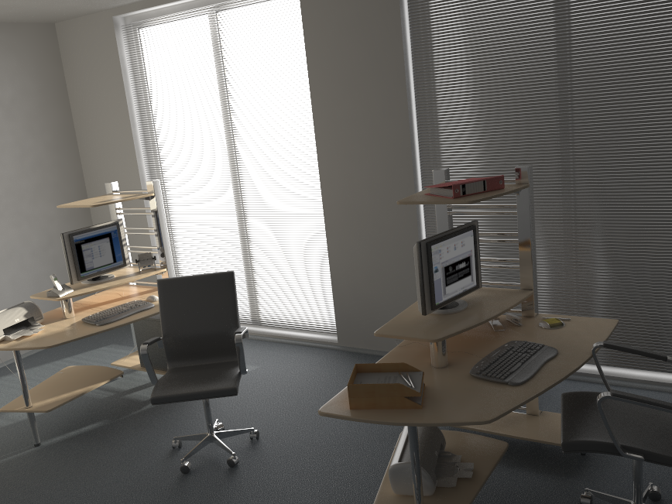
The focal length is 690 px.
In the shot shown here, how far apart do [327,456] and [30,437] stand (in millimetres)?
2139

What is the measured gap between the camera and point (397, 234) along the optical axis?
16.8ft

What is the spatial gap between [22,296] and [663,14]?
5558 mm

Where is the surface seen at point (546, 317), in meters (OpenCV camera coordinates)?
(1.14, 0.36, 3.77)

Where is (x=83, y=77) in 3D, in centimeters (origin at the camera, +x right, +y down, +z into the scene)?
(-240, -166, 644)

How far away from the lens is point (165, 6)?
5850 mm

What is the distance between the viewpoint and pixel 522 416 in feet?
13.0

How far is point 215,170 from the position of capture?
5.97 metres

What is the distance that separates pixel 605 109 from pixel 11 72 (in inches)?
196

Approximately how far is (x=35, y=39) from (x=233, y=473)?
458 cm

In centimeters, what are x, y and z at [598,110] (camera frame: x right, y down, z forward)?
(160, -87, 426)

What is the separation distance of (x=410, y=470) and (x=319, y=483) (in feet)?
2.90

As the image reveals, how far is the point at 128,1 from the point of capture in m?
5.73

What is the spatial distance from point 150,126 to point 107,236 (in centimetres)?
156

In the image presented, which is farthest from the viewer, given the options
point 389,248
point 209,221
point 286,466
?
point 209,221

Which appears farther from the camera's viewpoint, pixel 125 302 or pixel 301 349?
pixel 301 349

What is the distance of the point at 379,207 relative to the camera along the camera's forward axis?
5.13 meters

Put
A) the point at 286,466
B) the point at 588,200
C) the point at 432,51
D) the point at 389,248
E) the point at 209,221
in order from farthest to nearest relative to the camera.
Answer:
the point at 209,221 > the point at 389,248 > the point at 432,51 > the point at 588,200 > the point at 286,466

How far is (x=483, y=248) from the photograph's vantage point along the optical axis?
4.87 m

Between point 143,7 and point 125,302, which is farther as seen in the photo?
point 143,7

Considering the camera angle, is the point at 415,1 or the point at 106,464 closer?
the point at 106,464

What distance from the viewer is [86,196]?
682cm

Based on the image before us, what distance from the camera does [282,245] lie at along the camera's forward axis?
234 inches
